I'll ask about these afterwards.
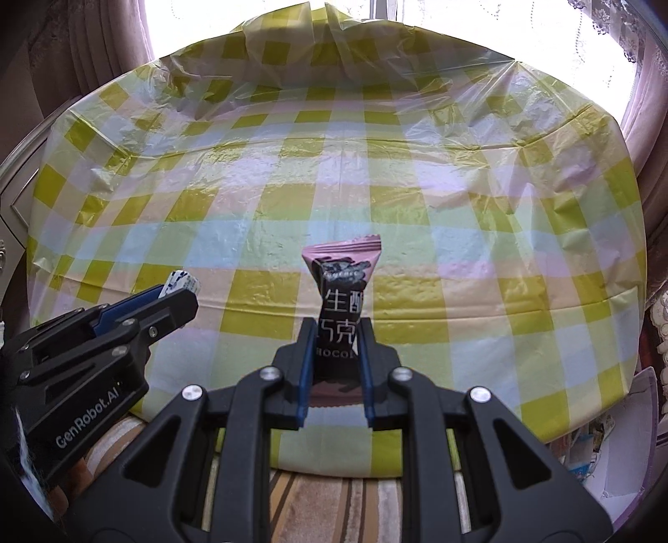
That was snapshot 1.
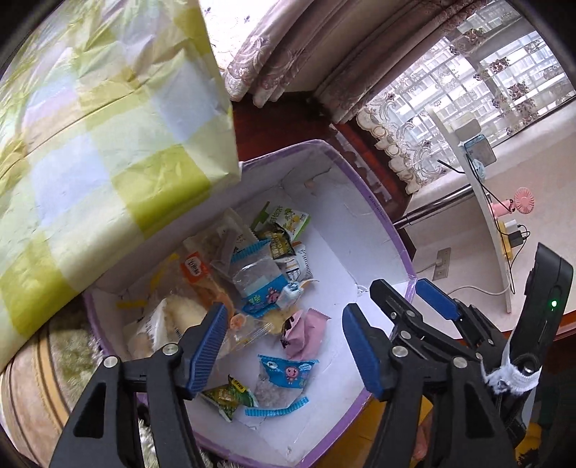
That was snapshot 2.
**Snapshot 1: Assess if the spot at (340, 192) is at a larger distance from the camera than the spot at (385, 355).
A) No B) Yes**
B

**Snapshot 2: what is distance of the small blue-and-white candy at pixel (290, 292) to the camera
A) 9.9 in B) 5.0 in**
A

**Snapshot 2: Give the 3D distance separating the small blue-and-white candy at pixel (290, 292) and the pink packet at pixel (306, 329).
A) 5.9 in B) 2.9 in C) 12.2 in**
B

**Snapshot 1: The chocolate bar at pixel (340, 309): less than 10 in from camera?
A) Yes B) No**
A

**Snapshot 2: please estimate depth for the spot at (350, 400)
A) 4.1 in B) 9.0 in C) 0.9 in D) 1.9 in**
B

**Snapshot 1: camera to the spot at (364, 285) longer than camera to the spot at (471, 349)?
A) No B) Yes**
A

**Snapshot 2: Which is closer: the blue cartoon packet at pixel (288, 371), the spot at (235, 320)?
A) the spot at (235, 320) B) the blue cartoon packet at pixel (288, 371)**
A

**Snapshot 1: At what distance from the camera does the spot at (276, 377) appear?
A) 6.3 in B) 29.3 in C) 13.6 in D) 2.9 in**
D

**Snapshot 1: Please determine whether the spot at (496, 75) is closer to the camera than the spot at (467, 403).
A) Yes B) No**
B

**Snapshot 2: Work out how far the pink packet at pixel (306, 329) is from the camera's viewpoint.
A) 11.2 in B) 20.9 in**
A

